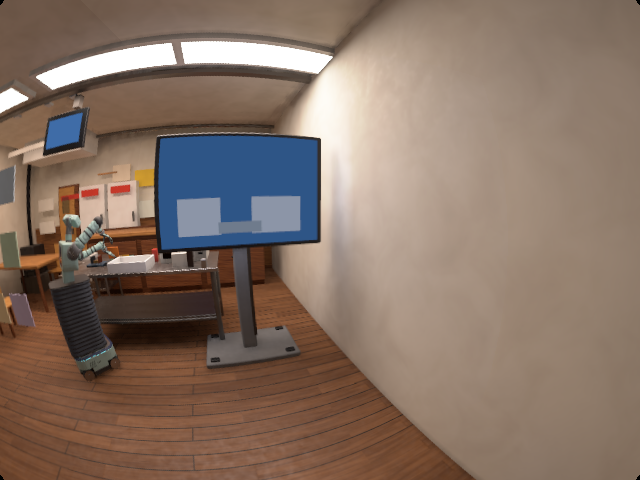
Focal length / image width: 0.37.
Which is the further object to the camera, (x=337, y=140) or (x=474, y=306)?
(x=337, y=140)

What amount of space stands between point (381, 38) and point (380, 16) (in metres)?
0.230

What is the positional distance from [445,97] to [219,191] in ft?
5.538

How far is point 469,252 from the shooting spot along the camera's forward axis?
93.0cm

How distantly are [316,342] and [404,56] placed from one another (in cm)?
258.9

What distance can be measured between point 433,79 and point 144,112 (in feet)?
13.527

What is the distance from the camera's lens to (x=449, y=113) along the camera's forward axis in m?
0.930

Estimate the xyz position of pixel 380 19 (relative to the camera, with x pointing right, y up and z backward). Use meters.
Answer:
(0.451, 1.642, -1.201)

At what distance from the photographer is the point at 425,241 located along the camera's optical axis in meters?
1.189

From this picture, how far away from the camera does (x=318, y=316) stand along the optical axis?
8.954 ft

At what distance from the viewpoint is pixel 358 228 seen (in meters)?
1.818

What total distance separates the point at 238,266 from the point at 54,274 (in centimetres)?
563.6

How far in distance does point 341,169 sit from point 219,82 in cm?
210.2

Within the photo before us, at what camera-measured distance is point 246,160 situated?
5.952 ft

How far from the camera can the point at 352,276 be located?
194.4 cm

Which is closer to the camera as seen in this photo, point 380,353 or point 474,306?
point 474,306

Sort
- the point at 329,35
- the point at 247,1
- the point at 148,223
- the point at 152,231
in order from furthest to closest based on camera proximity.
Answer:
1. the point at 148,223
2. the point at 152,231
3. the point at 329,35
4. the point at 247,1

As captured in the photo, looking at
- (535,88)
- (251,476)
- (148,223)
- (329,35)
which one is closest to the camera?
(535,88)

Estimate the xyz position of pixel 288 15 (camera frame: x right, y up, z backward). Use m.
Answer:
(-0.261, 1.859, -1.347)

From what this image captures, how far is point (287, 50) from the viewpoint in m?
1.803

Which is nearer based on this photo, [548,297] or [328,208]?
[548,297]

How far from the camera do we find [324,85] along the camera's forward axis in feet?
7.137

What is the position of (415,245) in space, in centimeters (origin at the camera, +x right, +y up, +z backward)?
(53.3, -3.1, -126.2)
